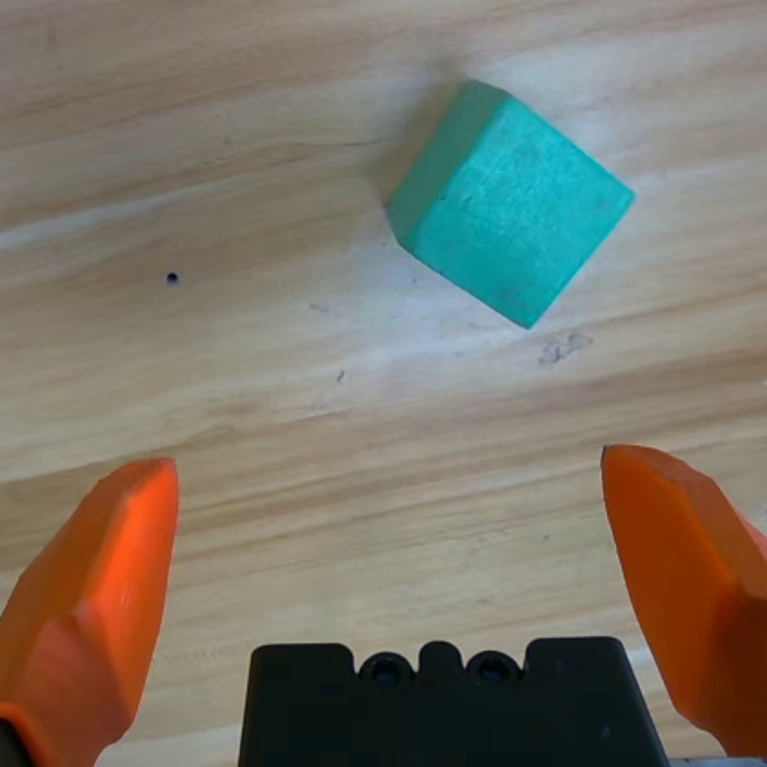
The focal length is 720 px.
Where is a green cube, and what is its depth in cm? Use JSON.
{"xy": [500, 206], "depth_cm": 16.3}
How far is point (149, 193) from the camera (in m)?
0.197
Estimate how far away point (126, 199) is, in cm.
19.7
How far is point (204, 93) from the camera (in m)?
0.185
